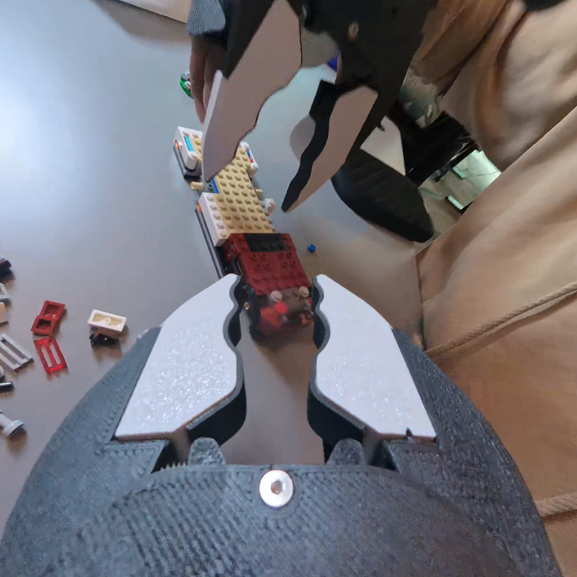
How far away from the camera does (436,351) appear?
250 mm

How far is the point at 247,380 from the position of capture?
174mm

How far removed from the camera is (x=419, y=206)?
16.59 inches

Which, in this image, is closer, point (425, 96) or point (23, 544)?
point (23, 544)

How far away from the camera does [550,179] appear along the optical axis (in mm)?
251

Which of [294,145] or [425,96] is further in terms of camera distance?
[425,96]

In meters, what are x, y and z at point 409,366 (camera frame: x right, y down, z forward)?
(0.035, 0.023, 0.081)

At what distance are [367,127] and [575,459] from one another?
236 mm

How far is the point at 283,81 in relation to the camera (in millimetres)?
150

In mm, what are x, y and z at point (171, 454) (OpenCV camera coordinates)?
(-26, 37, 60)

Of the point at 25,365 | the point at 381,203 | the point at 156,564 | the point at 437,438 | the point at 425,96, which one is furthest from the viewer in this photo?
the point at 425,96

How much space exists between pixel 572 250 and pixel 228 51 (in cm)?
26.3

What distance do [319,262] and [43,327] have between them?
208mm

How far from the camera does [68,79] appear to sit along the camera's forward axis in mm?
210

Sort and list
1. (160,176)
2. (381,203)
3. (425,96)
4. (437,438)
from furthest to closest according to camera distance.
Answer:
(425,96) → (381,203) → (160,176) → (437,438)

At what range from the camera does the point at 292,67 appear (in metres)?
0.148

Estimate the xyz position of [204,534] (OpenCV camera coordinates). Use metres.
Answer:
(-0.013, 0.039, 0.042)

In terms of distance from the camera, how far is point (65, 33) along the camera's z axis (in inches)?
9.06

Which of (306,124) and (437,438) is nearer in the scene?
(437,438)

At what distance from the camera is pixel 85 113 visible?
204mm

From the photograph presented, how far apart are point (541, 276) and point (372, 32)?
0.205 metres

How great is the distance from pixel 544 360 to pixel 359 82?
0.712 ft

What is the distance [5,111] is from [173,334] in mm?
205
